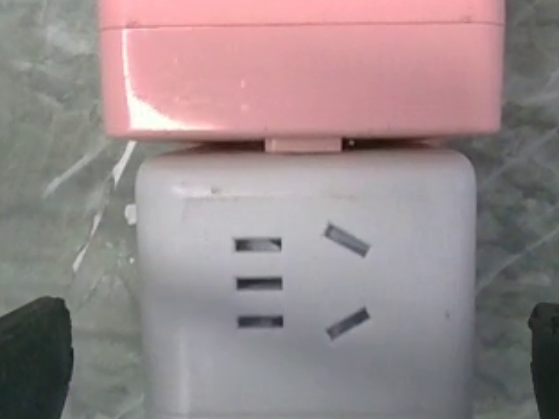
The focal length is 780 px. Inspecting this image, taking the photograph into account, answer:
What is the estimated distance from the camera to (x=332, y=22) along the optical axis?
0.111 meters

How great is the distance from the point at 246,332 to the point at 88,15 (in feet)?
0.290

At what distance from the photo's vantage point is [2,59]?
18.0cm

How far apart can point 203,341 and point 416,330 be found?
0.115ft

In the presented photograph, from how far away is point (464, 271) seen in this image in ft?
0.411

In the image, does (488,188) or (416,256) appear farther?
(488,188)

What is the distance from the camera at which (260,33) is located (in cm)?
11.2

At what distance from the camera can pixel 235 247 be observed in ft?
0.412

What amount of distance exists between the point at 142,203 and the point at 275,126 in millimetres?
28

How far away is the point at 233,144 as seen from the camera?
0.130m

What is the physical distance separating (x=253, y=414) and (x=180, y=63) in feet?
0.192

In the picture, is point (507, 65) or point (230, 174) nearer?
point (230, 174)

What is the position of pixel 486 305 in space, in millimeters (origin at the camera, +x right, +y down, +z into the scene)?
(50, 23, 185)

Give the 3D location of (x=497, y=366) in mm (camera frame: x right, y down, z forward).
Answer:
(54, 39, 188)

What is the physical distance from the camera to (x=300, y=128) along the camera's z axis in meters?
0.115

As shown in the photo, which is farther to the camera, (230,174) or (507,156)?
(507,156)

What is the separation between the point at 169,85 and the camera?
0.113 metres

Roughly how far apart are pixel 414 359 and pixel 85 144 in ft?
0.316

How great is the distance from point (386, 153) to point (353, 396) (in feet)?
0.133

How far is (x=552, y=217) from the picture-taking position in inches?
7.05

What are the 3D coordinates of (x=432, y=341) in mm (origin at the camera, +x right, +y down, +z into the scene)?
(25, 22, 126)
